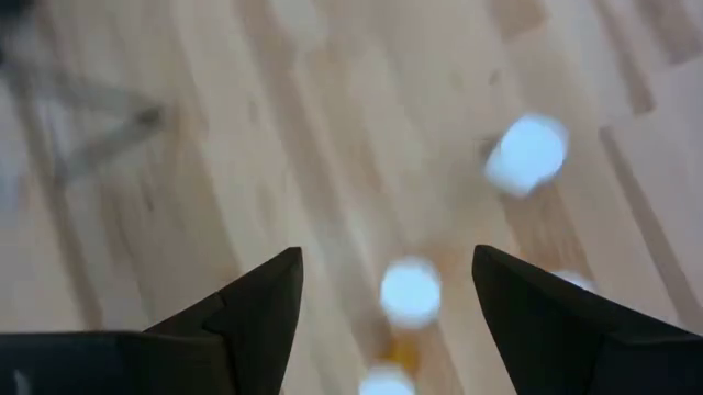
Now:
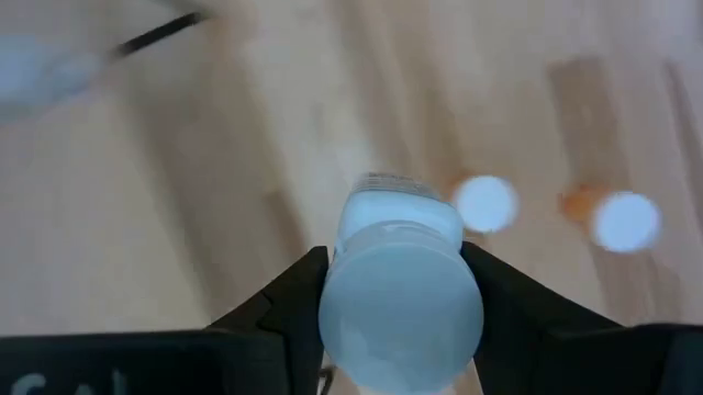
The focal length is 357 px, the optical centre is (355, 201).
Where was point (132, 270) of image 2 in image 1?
hidden
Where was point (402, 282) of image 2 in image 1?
out of view
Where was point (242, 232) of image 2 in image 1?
hidden
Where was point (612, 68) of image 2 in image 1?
hidden
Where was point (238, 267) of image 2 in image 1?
hidden
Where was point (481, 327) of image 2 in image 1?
on the gripper
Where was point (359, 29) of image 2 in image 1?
[298, 120]
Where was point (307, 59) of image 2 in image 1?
[253, 151]
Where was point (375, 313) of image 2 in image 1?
out of view
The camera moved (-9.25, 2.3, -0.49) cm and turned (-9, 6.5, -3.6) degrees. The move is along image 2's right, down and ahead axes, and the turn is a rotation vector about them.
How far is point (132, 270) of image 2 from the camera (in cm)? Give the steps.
Match in image 1: hidden, so can't triangulate
Depth by eye ≈ 41.5 cm
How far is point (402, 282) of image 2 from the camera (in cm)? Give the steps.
Match in image 1: out of view, so can't triangulate
Depth by eye ≈ 8.0 cm
